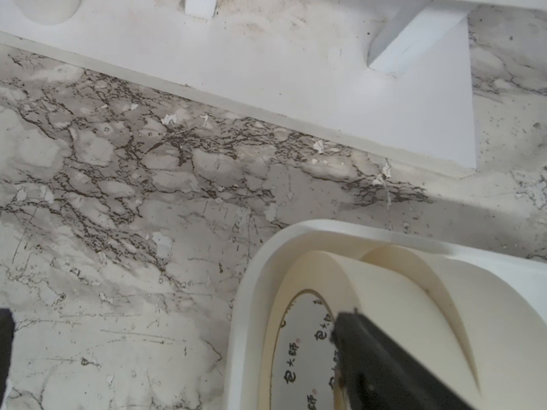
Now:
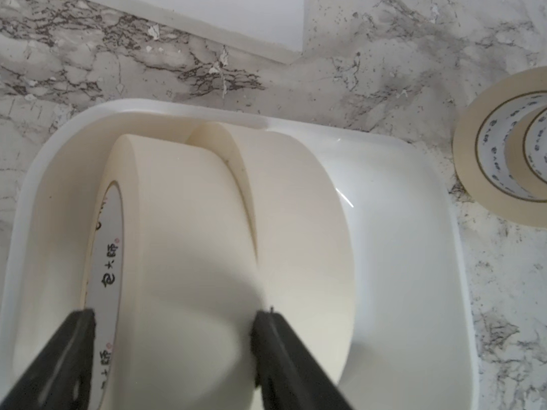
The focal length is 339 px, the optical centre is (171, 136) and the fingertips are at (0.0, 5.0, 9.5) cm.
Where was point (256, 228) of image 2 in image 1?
[475, 364]
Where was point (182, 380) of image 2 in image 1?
out of view
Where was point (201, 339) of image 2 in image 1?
out of view
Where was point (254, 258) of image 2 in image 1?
[477, 391]
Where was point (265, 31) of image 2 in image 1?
[433, 150]
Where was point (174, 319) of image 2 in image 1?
out of view
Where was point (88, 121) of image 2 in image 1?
[291, 236]
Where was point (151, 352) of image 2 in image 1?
out of view
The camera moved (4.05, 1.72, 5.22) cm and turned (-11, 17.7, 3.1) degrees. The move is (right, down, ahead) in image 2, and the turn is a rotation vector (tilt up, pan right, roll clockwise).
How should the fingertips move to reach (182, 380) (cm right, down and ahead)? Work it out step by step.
In image 1: out of view, so can't triangulate
Depth ≈ 7.7 cm
Right of the camera ≈ 0.2 cm
Down from the camera ≈ 5.2 cm
From the fingertips = (right, down, depth) - fingertips = (0.2, 5.2, 7.7) - (0.0, 5.0, 9.5) = (0.2, 0.2, -1.8) cm
Between the fingers? yes
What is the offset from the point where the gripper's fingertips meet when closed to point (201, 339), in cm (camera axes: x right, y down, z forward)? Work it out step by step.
In image 1: out of view, so can't triangulate
Depth ≈ 7.9 cm
Right of the camera ≈ 0.7 cm
Down from the camera ≈ 4.4 cm
From the fingertips = (right, down, depth) - fingertips = (0.7, 4.4, 7.9) - (0.0, 5.0, 9.5) = (0.7, -0.6, -1.6) cm
Between the fingers? maybe
